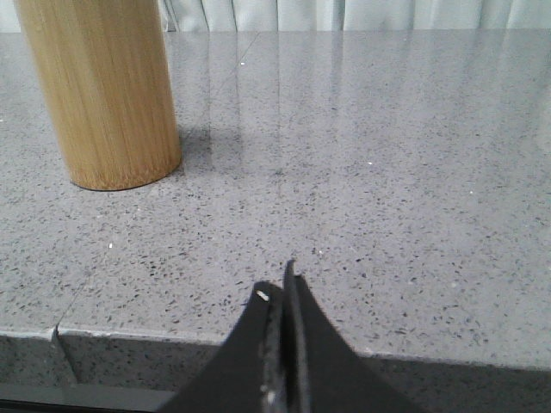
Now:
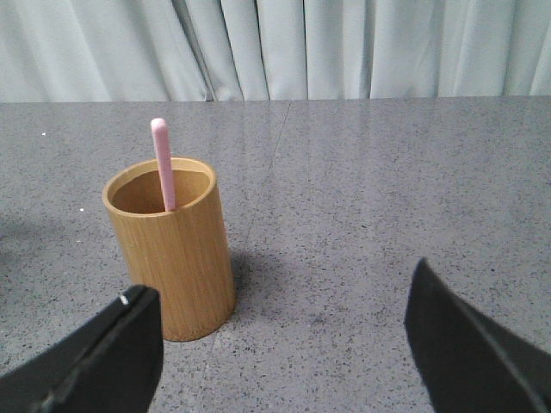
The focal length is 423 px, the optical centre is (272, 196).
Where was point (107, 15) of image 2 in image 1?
out of view
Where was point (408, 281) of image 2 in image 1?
[383, 144]
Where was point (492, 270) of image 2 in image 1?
[477, 135]
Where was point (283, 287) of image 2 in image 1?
[239, 151]
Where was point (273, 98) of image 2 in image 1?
[240, 29]
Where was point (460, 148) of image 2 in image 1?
[437, 59]
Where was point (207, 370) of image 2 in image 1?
[138, 212]
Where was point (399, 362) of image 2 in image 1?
[372, 202]
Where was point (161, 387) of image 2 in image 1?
[76, 227]
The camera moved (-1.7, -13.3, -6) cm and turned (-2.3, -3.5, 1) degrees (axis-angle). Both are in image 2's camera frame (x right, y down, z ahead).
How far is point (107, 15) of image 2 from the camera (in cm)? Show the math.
Match in image 1: out of view, so can't triangulate
Depth by eye ≈ 72.9 cm
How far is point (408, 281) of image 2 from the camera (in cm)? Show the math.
Match in image 1: (383, 144)
Lens distortion: small
With the camera's turn undone = (383, 144) rotated by (2.3, 3.5, -1) degrees = (411, 123)
Shift in y = 123 - 281 = -158 px
Pixels from centre = 123 - 196 = -73 px
Depth = (focal length · move down - pixels from centre · move ahead) / shift = (423 · (-13.3) - (-73) · (-6)) / (-158) = (-5625.9 - 438) / (-158) = -6063.9 / (-158) = 38.4 cm
